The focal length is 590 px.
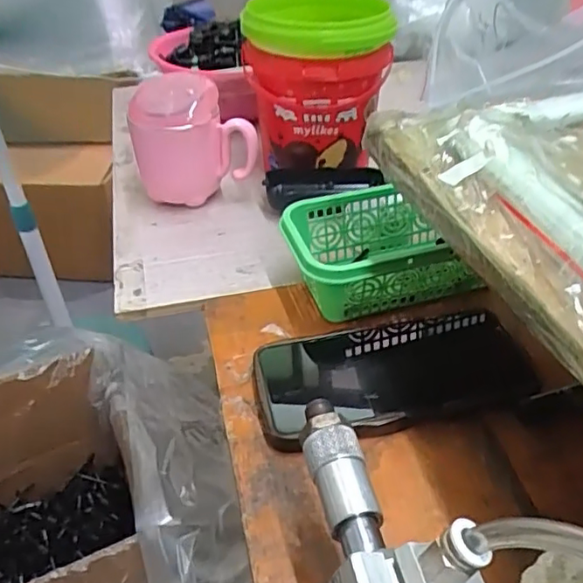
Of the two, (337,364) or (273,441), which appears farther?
(337,364)

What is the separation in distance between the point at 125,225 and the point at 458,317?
0.310 metres

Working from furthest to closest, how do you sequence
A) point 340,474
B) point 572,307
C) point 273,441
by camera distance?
point 273,441, point 340,474, point 572,307

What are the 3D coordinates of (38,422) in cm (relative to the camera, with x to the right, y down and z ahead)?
(-33.9, 17.5, 79.5)

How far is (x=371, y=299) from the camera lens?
0.401m

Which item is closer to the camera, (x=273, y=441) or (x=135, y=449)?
(x=273, y=441)

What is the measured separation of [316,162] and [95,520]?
1.941ft

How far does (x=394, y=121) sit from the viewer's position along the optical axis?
34.6 centimetres

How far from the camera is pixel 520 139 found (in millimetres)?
298

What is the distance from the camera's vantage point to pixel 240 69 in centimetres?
61.3

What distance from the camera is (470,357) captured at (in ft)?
1.455

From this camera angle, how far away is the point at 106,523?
0.809 metres

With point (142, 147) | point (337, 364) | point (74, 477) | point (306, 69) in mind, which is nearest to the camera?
point (337, 364)

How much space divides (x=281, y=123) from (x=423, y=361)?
0.242 metres

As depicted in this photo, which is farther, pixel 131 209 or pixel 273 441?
pixel 131 209

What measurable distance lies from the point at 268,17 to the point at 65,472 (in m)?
0.710

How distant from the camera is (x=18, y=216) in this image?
3.726ft

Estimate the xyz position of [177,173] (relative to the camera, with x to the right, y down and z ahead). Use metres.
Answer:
(-0.104, -0.109, 0.541)

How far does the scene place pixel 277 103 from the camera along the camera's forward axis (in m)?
0.508

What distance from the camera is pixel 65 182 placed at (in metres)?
1.506

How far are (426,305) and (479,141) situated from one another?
148mm

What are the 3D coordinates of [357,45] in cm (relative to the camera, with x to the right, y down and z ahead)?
(5.4, -20.3, 47.9)

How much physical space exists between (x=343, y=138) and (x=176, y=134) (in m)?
0.148
